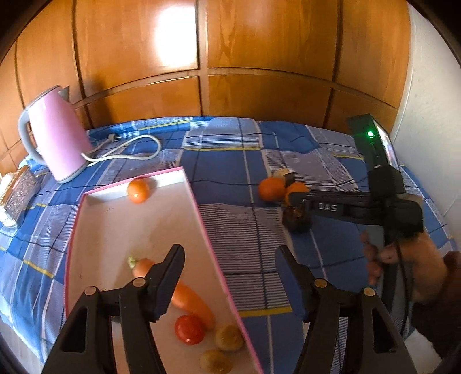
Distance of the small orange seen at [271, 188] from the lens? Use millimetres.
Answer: Approx. 255 millimetres.
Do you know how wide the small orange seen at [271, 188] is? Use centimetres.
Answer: Approx. 4.0 centimetres.
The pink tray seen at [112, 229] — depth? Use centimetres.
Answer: Approx. 22.0 centimetres.
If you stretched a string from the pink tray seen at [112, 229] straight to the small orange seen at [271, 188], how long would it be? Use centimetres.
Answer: Approx. 24.5 centimetres.
